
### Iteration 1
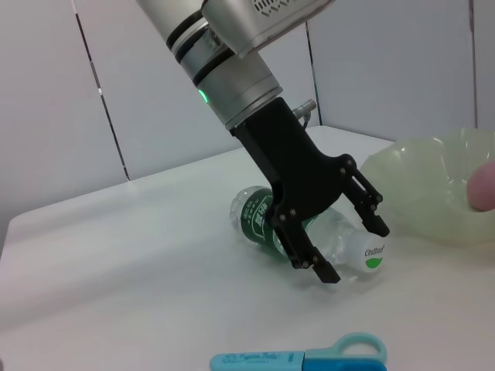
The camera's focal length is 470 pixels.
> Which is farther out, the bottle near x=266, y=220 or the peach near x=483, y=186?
The peach

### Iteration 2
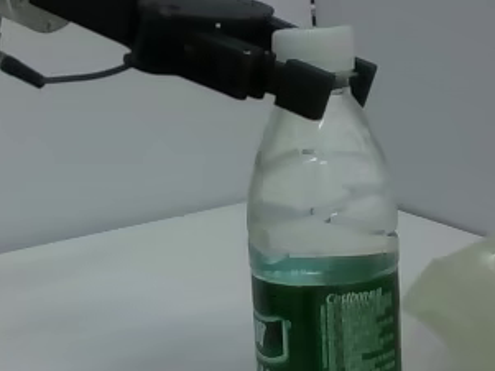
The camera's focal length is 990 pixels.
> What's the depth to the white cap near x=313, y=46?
About 39.5cm
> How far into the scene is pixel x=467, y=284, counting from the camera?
About 54.7cm
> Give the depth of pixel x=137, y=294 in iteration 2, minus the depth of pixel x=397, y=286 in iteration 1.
32.1cm
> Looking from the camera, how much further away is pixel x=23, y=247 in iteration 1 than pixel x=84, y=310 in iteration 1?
About 18.4cm

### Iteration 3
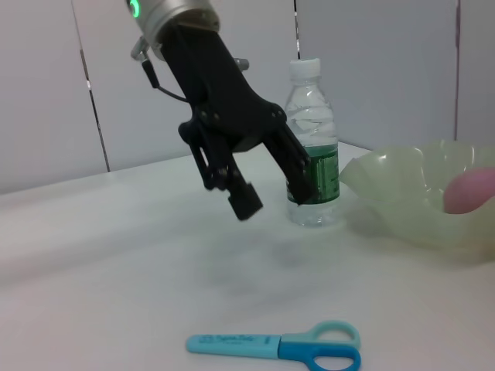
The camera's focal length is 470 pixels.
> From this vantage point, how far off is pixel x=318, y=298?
About 38.8cm
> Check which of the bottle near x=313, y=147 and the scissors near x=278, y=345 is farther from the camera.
The bottle
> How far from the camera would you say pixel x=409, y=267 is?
About 42.1cm
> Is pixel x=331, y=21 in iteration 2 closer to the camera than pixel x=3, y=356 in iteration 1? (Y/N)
N
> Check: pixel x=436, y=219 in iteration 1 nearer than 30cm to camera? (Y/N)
N

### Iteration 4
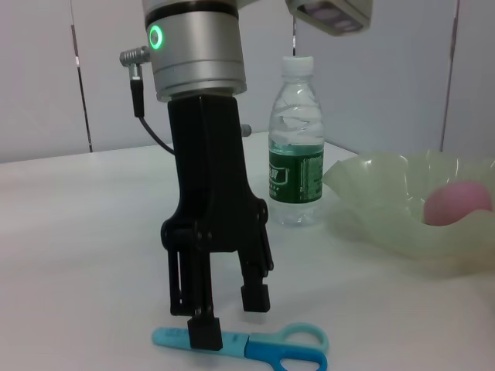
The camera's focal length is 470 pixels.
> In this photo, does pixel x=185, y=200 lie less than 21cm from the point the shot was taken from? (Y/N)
N
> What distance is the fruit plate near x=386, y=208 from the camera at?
About 41.5cm

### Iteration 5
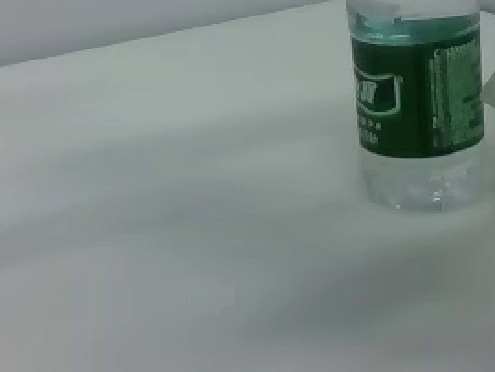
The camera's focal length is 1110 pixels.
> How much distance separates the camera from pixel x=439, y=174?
About 49.9cm
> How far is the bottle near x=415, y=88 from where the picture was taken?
About 48.1cm
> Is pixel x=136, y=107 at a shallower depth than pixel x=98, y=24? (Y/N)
Y

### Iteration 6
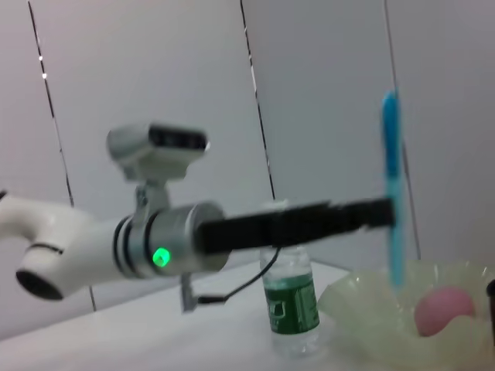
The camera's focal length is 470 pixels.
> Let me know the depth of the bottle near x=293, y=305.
About 52.8cm
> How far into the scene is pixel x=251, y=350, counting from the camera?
About 58.3cm
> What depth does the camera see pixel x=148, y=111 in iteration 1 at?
About 83.7cm
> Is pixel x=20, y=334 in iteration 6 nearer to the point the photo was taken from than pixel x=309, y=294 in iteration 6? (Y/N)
N
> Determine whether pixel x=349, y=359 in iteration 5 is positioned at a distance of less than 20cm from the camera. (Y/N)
N
